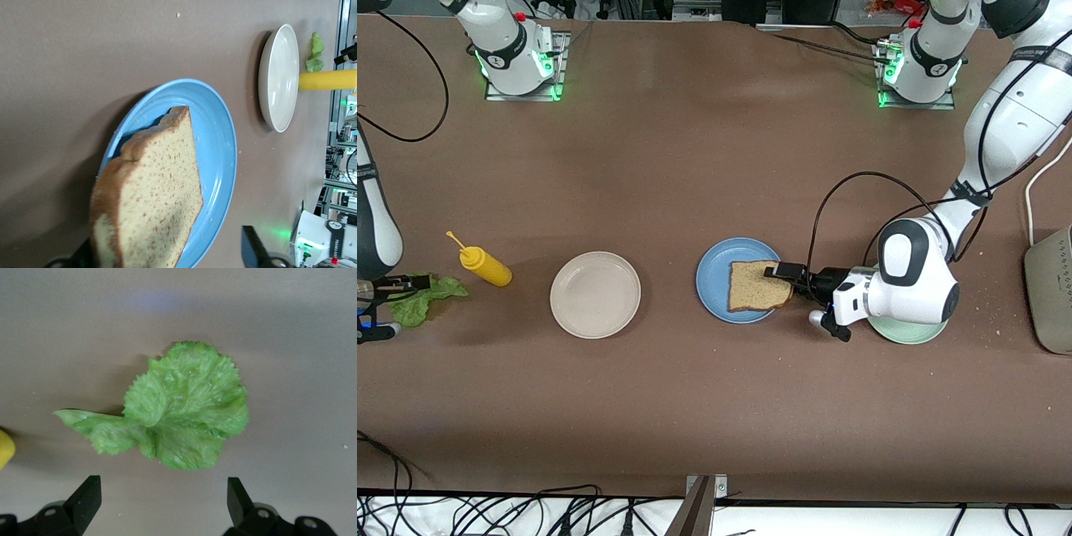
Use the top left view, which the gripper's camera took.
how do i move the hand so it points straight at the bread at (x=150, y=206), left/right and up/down You'd go 0.6 inches left and 0.9 inches up.
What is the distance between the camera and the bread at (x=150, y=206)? I'd estimate 6.0 inches.
